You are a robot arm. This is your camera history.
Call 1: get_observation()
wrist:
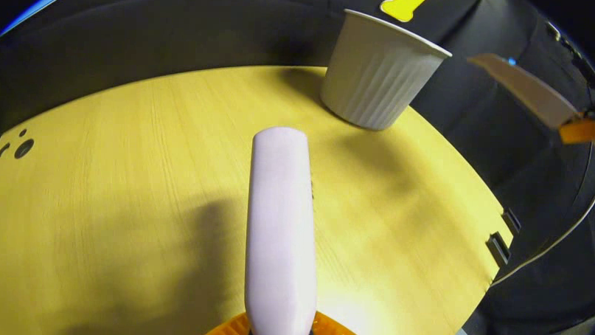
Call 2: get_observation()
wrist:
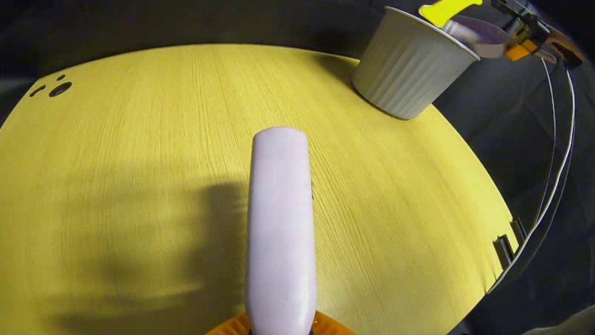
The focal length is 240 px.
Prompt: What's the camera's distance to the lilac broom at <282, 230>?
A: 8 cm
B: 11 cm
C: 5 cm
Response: B: 11 cm

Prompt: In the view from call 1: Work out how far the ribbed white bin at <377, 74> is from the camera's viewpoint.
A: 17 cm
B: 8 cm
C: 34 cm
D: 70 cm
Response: C: 34 cm

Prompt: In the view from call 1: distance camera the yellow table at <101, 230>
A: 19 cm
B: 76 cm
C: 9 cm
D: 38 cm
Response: A: 19 cm

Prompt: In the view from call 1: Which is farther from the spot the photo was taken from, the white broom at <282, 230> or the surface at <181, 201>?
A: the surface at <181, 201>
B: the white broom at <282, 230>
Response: A: the surface at <181, 201>

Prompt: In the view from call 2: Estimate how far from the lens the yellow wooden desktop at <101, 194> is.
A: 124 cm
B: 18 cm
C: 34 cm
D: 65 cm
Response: B: 18 cm

